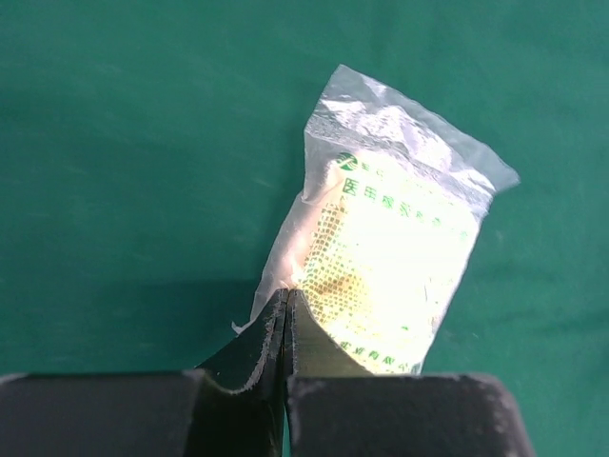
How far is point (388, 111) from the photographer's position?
0.510 feet

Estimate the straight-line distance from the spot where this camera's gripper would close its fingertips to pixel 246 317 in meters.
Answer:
0.022

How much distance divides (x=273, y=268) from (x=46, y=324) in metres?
0.079

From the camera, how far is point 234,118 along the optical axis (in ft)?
0.453

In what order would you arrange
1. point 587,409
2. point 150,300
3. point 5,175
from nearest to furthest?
point 5,175, point 150,300, point 587,409

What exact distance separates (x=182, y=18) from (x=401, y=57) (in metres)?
0.093

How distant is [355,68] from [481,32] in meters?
0.077

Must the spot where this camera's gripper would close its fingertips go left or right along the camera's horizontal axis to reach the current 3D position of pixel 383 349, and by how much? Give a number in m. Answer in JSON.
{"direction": "right", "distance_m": 0.039}

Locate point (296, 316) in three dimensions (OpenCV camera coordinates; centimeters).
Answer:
(-0.4, 2.5, 10.9)

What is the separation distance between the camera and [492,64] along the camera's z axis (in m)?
0.188

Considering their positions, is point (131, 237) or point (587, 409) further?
point (587, 409)

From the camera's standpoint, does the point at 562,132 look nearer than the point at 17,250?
No

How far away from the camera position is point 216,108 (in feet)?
0.443

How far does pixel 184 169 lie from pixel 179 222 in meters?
0.019

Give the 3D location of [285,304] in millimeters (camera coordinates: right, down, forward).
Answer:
(-8, 25, 127)

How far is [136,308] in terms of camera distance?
0.440 feet

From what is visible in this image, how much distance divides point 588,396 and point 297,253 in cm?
28.4

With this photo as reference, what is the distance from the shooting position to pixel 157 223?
5.22 inches

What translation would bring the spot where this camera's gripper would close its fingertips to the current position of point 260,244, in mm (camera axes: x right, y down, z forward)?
(-12, -19, 2)

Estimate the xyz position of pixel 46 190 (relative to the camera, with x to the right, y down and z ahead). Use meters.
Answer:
(-0.085, -0.013, 0.117)

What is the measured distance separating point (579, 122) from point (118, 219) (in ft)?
0.856

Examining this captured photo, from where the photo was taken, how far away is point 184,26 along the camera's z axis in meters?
0.126

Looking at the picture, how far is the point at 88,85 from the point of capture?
0.385ft

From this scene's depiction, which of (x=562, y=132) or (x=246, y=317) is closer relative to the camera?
(x=246, y=317)

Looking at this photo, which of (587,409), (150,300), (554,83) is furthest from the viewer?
(587,409)

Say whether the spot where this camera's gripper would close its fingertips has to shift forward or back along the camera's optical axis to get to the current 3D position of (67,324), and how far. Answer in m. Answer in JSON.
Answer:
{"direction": "back", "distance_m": 0.023}

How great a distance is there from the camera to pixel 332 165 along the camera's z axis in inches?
5.57
